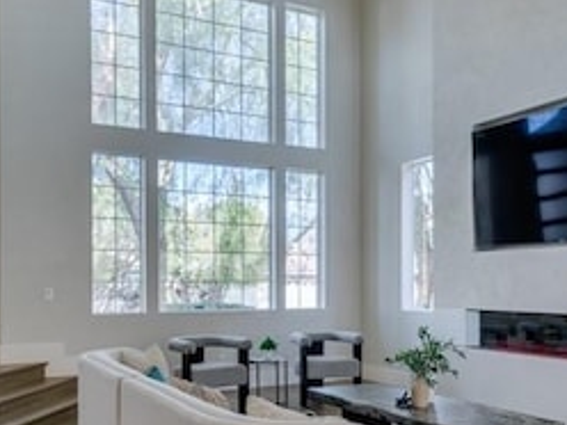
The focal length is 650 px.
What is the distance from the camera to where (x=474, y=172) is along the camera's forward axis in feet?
19.5

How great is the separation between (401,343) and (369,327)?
69cm

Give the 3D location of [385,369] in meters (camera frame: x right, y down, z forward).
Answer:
(1.23, 1.91, 7.59)

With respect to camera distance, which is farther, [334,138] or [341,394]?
[334,138]

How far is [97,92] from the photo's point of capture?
723cm

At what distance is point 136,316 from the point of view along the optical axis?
701 cm

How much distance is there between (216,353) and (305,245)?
69.8 inches

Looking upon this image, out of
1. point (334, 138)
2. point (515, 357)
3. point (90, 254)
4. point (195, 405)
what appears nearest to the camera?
point (195, 405)

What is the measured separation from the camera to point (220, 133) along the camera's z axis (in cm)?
775

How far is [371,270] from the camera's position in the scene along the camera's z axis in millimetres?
8054

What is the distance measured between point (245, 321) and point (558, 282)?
3.69 m

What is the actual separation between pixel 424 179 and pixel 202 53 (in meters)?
2.96

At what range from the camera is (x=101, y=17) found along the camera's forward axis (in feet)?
24.1

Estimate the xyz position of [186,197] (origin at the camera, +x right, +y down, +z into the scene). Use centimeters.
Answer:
(-110, -13, 750)

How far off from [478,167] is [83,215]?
13.2 ft

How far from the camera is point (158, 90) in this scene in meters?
7.49

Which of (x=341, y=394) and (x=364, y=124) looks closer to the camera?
(x=341, y=394)

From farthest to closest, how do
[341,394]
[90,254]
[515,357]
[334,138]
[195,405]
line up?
[334,138] → [90,254] → [515,357] → [341,394] → [195,405]

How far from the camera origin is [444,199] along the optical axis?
20.6 ft

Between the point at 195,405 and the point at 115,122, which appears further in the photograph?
the point at 115,122

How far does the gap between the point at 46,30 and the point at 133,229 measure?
2.20 m

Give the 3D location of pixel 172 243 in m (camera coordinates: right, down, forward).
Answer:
(-1.24, 0.38, 7.35)

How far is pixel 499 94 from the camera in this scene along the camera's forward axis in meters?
5.71
